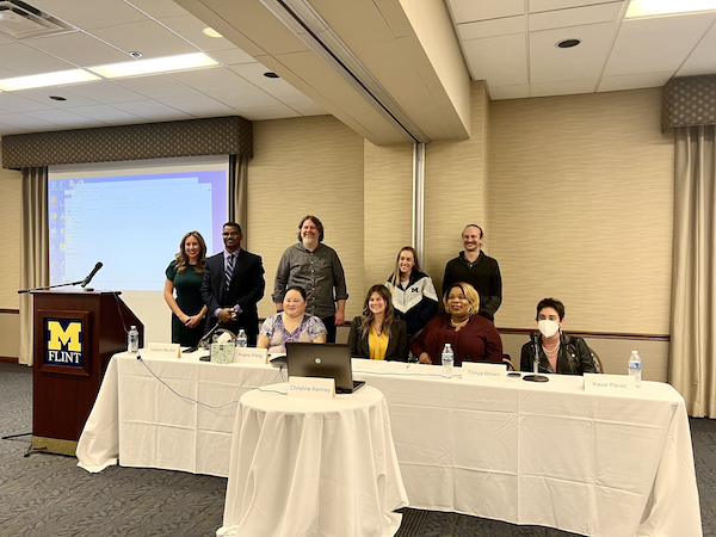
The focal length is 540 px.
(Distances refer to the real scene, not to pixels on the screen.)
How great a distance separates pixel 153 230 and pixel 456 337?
13.7 ft

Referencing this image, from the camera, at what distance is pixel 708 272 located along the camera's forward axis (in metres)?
4.57

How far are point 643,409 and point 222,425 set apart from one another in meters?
2.15

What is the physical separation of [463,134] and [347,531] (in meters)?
3.29

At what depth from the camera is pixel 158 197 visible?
6180 mm

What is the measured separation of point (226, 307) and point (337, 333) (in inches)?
60.9

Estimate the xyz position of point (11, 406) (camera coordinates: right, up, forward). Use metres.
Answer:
(-3.14, -1.25, 4.86)

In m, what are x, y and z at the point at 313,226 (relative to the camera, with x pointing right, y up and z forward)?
(-0.36, 0.34, 4.36)

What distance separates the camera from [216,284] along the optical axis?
4320mm

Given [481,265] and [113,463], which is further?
[481,265]

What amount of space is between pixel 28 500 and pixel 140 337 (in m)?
1.30

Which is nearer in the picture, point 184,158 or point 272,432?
point 272,432

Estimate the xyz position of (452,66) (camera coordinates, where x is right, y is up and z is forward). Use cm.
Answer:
(64, 136, 360)

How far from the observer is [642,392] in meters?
2.44

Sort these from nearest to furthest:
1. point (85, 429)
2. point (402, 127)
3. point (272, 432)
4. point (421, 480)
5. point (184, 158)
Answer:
1. point (272, 432)
2. point (421, 480)
3. point (85, 429)
4. point (402, 127)
5. point (184, 158)

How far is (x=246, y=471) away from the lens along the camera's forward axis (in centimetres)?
228

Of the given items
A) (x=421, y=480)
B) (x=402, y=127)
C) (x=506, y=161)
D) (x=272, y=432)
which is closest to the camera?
(x=272, y=432)

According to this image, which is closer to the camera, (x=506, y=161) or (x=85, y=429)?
(x=85, y=429)

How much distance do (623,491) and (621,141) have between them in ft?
11.3

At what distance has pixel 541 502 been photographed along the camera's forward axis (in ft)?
8.14

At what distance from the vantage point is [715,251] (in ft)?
14.9

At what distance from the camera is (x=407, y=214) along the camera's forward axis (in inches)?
187

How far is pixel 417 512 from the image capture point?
2.72 metres
